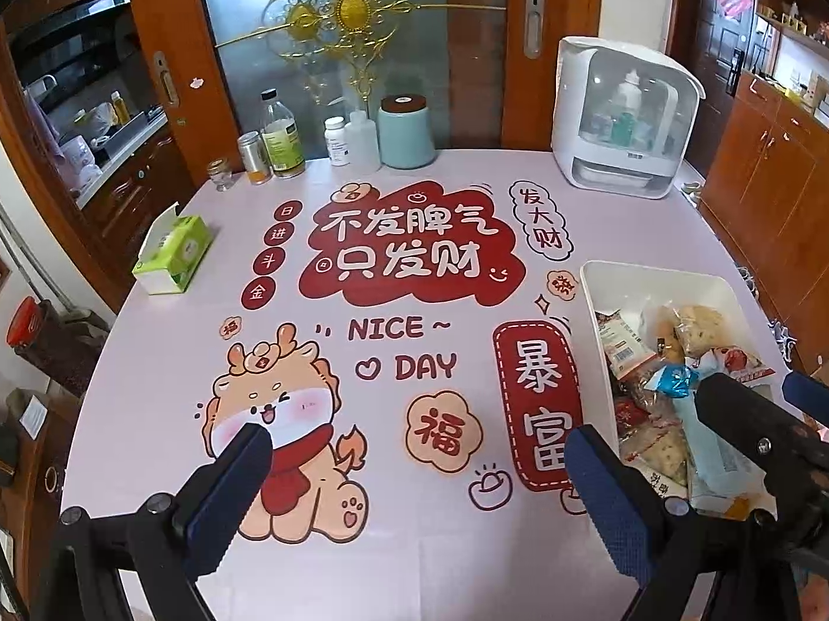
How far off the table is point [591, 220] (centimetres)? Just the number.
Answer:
0.0
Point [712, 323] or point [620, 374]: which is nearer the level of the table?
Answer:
point [620, 374]
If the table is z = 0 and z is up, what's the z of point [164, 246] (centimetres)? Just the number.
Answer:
7.0
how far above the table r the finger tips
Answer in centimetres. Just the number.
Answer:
22.9
